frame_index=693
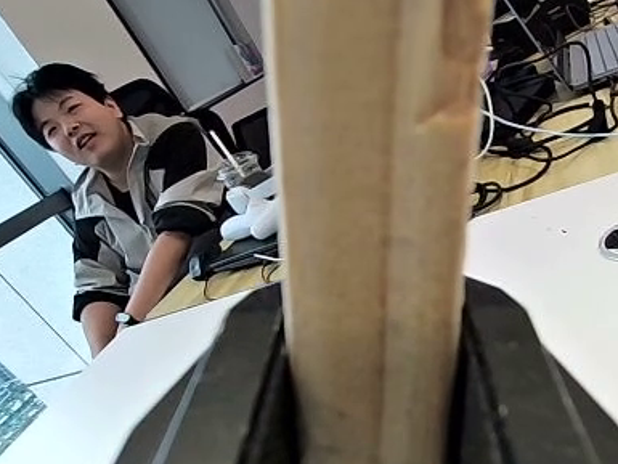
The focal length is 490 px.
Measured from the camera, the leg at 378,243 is 62 mm away.
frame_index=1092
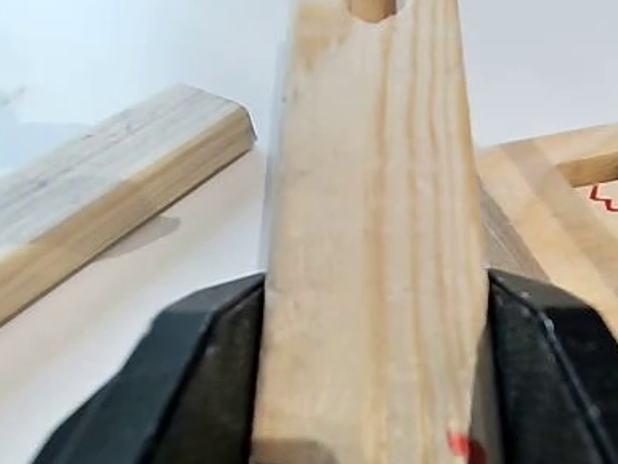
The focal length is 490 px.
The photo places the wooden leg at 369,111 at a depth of 108 mm.
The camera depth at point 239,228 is 185 mm.
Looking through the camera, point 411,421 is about 73 mm away.
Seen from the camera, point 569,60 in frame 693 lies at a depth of 795 mm.
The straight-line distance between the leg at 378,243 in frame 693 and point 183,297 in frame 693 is 787 mm.
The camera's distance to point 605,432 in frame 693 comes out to 54 mm.
